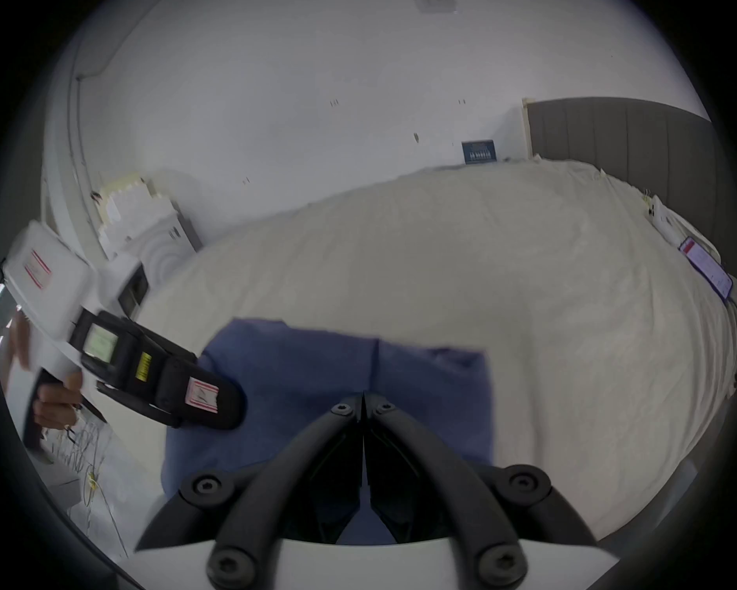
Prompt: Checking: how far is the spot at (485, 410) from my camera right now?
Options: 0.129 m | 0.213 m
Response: 0.129 m

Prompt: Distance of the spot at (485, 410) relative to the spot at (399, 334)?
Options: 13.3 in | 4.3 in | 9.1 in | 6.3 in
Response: 4.3 in

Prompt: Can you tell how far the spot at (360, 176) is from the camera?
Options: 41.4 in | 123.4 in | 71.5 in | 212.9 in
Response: 41.4 in

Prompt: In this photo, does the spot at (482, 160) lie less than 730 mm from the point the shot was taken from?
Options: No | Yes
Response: No

